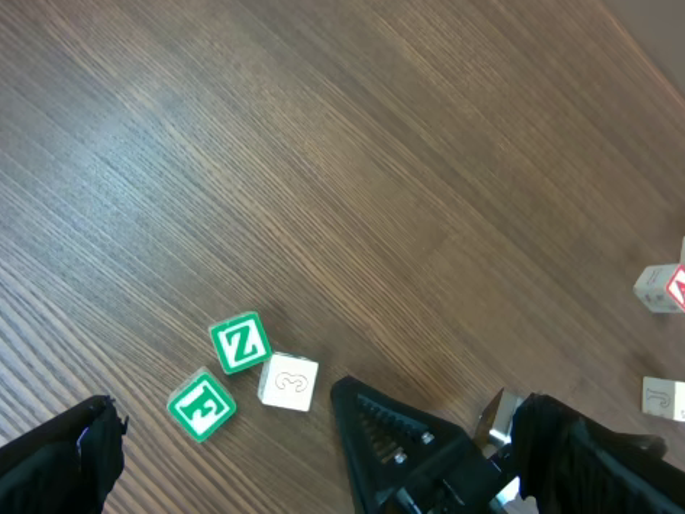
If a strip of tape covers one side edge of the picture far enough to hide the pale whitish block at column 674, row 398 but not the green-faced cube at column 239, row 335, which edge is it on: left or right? right
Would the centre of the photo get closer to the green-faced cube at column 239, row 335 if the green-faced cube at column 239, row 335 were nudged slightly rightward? yes
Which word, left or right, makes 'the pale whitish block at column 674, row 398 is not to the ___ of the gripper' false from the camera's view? right
